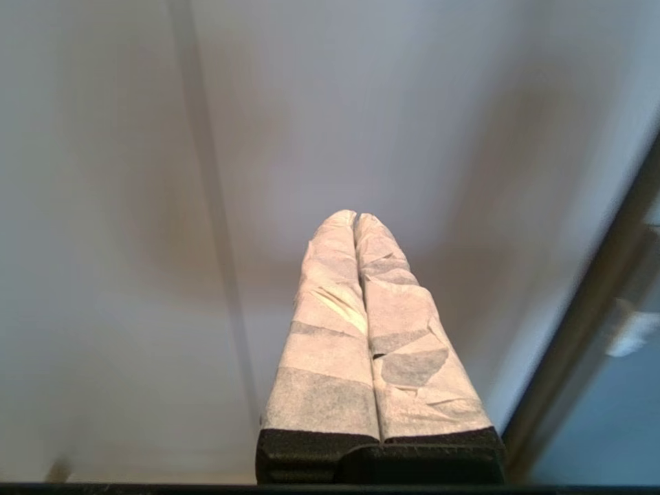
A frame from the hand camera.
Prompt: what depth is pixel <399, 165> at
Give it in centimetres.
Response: Roughly 55.0cm.

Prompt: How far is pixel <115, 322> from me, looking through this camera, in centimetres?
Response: I'd estimate 73.7cm.

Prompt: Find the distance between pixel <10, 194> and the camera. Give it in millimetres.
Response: That's 561mm.

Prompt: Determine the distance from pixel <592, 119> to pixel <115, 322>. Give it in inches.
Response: approx 29.2in

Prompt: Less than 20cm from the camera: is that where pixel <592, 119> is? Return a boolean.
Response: False

